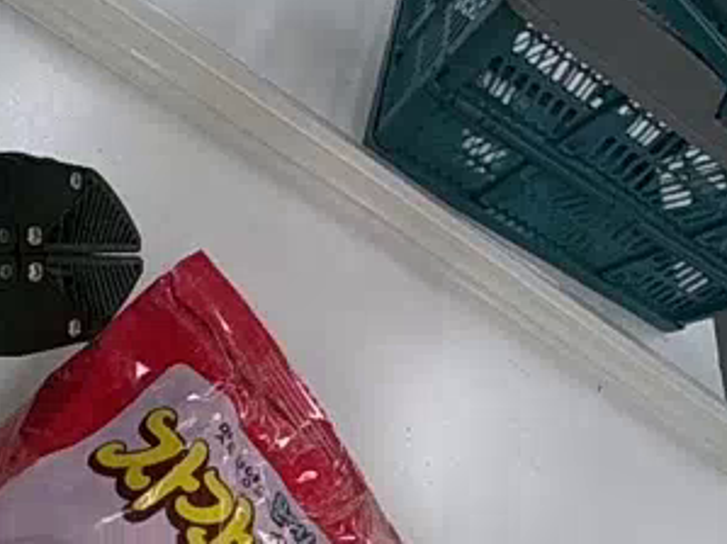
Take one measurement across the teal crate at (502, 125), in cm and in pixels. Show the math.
Physical span ≈ 31.9 cm
Edges: (395, 20), (725, 307)
Span in pixels = sqrt((725 - 395)^2 + (307 - 20)^2) = 437 px
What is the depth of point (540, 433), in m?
0.305
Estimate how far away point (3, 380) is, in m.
0.195
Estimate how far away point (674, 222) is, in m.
0.322
